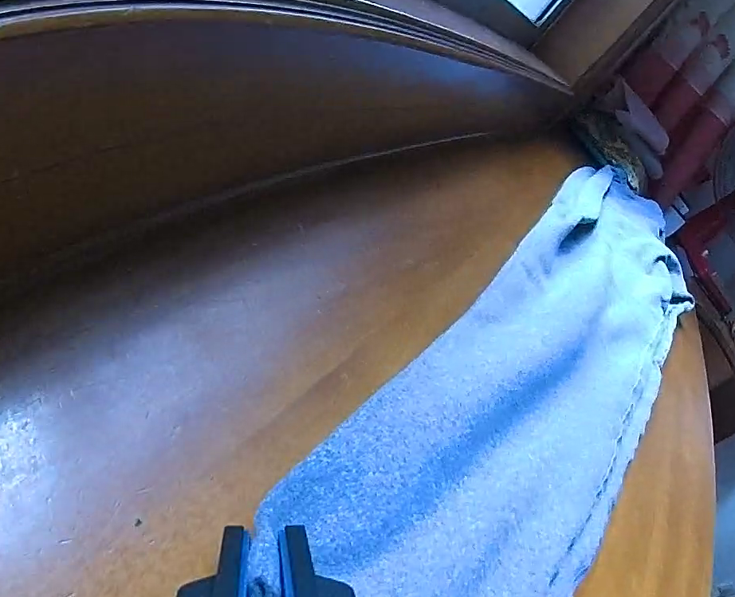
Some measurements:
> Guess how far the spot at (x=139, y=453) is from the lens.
Roughly 13.4 centimeters from the viewpoint.
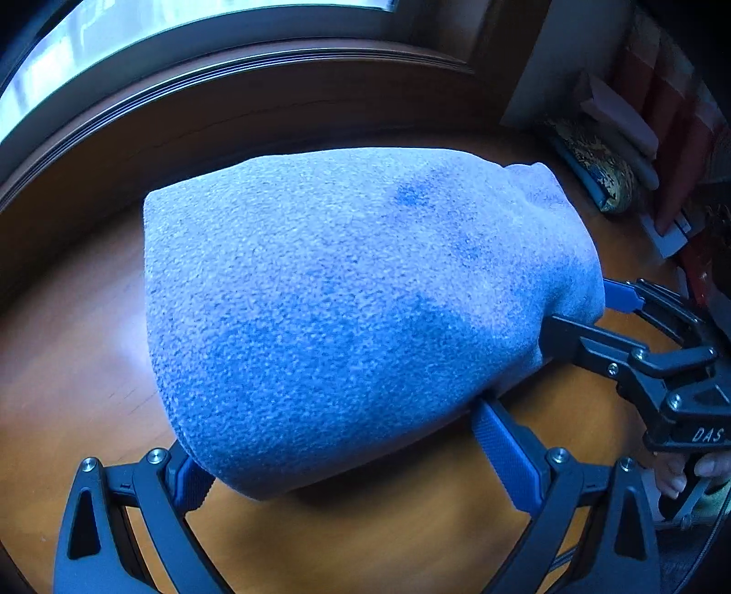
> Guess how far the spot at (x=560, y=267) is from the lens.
Roughly 10.1 centimeters from the viewpoint.
